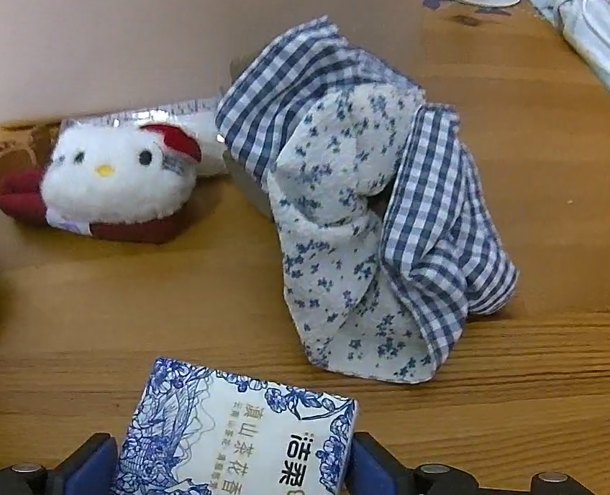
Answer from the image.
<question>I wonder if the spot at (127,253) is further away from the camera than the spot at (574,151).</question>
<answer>No</answer>
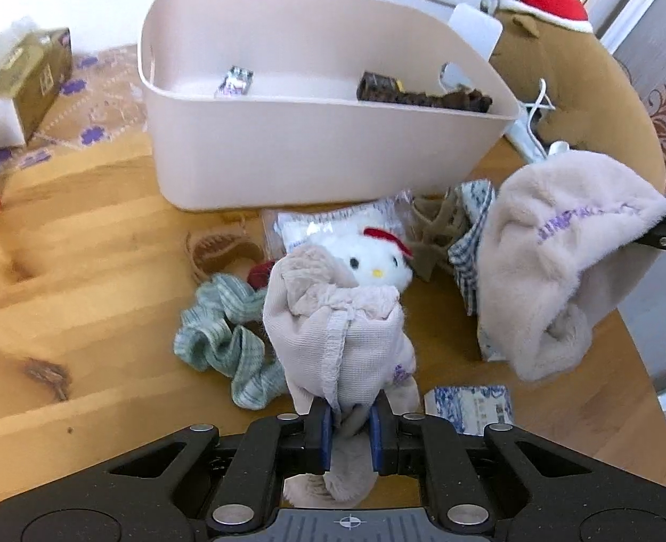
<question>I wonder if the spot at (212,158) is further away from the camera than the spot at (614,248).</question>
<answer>Yes</answer>
